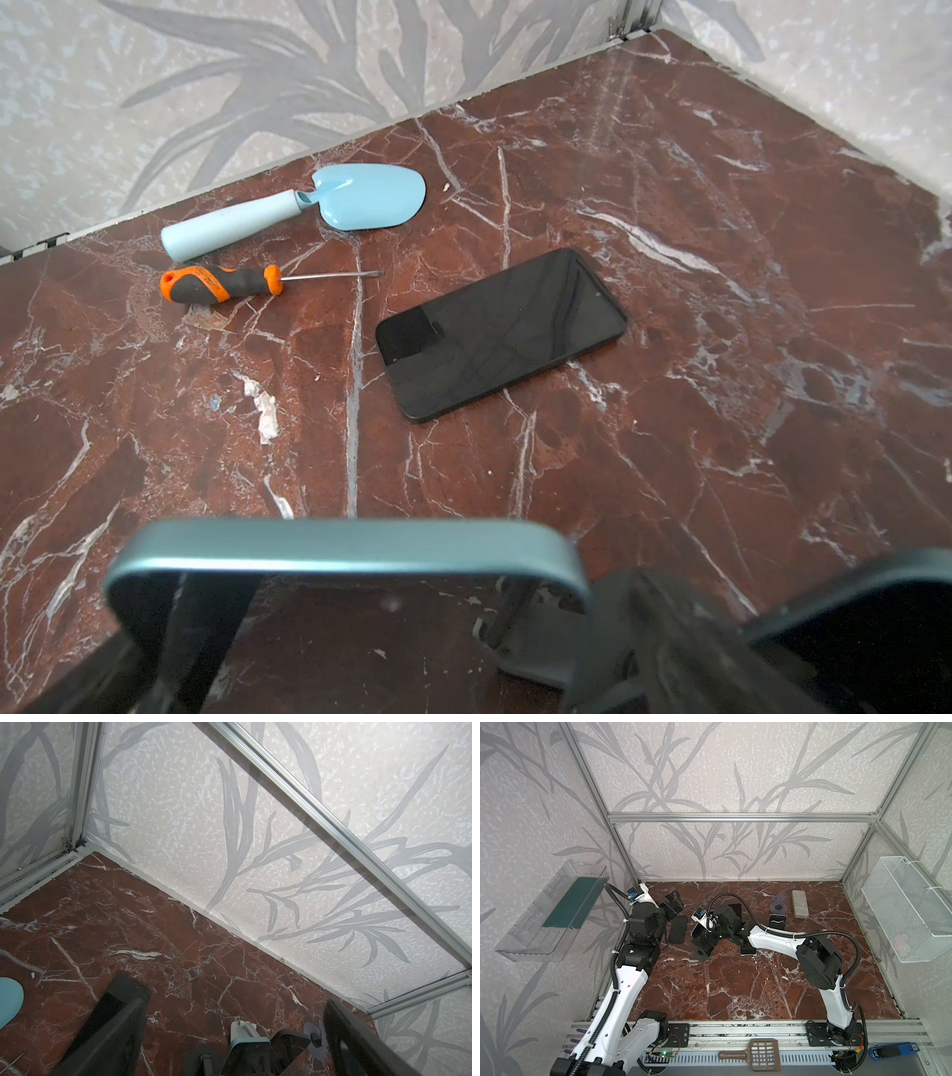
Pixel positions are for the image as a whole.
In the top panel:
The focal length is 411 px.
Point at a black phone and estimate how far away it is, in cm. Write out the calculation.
Position in the image: (501, 331)
Opposite edges: (388, 378), (604, 285)
Size in the image = √((604 − 388)² + (378 − 285)²) = 235 px
Real size ≈ 14.7 cm
Depth = focal length × real size ÷ size in the image = 411 × 14.7 ÷ 235 = 25.7 cm
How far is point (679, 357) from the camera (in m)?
0.242
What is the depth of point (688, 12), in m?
0.429
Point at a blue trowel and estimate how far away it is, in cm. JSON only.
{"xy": [371, 194], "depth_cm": 31.6}
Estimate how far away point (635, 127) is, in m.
0.346
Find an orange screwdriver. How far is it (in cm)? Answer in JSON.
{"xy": [218, 284], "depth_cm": 27.9}
